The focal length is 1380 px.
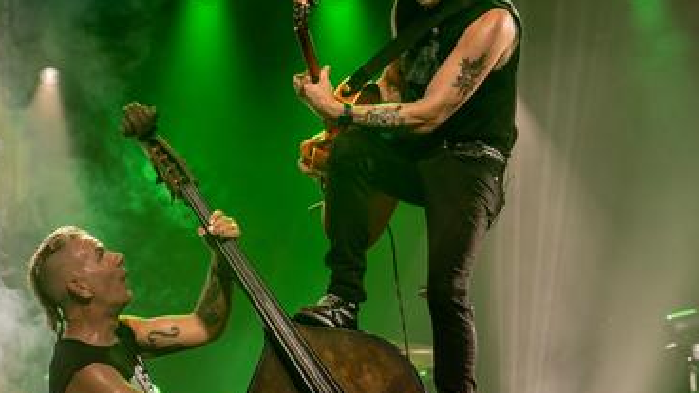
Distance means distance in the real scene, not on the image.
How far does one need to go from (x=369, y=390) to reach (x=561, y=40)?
8057 millimetres

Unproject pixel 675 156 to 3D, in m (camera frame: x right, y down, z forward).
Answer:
(2.91, -0.36, 12.54)

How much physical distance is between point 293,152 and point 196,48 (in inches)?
49.4

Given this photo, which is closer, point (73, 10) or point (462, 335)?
point (462, 335)

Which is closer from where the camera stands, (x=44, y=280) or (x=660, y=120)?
(x=44, y=280)

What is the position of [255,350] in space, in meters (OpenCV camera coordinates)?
(-0.83, 1.35, 12.12)

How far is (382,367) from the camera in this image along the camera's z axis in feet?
15.5

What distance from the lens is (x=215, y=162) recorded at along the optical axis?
12170 millimetres

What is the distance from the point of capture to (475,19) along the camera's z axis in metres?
4.89

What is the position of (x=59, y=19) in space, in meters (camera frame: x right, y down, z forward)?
(-2.53, -1.54, 12.01)

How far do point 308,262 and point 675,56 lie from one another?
3.74 metres

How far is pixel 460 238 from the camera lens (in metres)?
4.87

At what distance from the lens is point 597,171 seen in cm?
1249

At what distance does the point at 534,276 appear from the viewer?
12326 millimetres

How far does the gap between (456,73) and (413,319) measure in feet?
25.3

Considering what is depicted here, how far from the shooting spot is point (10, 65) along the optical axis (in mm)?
12011

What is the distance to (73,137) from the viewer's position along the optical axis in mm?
12241

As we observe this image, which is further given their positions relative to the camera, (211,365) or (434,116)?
(211,365)

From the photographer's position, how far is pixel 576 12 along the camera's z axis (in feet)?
40.0

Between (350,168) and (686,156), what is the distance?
8.11m

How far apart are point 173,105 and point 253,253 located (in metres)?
1.49
